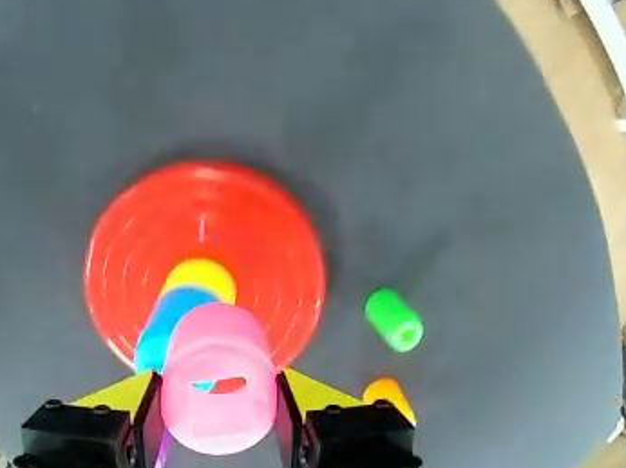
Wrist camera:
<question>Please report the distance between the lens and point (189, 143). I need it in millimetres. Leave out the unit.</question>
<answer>246</answer>
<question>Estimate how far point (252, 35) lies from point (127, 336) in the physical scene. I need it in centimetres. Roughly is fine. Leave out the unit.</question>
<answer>23</answer>
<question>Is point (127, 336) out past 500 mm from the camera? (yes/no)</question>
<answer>No.</answer>
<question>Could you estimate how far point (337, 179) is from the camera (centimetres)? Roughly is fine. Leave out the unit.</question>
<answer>27</answer>
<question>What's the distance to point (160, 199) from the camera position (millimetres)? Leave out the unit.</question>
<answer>229</answer>
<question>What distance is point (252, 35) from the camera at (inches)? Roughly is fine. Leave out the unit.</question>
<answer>9</answer>
